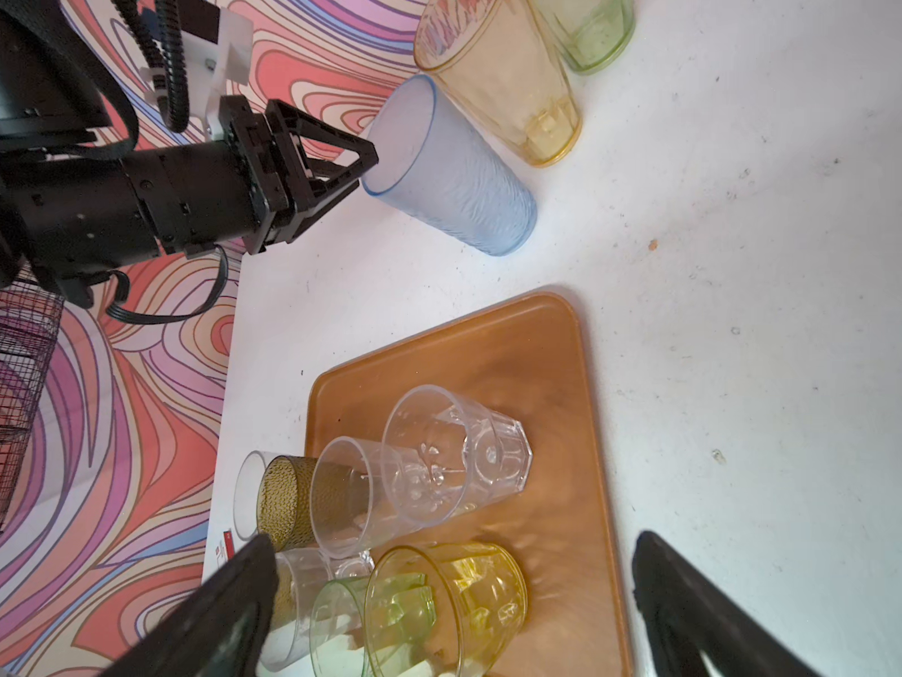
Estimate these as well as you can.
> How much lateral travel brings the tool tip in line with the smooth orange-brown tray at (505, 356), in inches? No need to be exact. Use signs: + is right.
2
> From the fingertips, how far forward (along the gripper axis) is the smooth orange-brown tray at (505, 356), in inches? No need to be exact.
9
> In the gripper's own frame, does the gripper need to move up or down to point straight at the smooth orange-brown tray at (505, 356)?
down
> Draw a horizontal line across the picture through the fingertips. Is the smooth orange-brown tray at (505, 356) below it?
no
